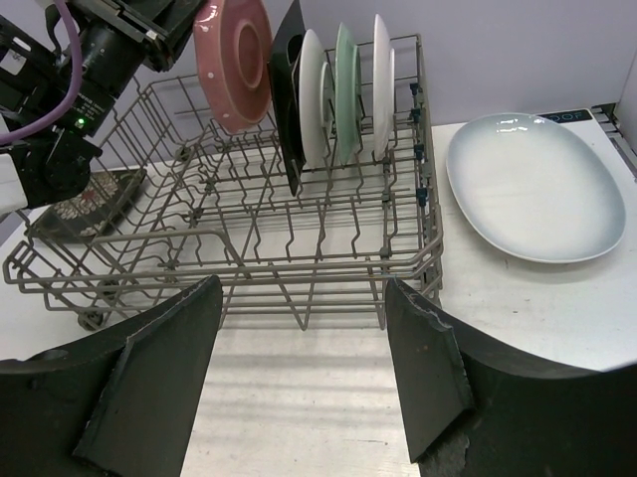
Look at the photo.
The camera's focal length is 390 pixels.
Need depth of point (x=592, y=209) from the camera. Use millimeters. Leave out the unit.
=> 485
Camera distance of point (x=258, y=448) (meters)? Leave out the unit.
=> 0.397
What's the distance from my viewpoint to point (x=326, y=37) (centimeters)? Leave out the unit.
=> 62.8
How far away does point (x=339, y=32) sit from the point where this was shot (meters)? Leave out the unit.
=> 0.501
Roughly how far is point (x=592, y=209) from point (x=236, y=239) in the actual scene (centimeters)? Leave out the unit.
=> 49.0
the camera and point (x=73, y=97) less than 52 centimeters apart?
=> Yes
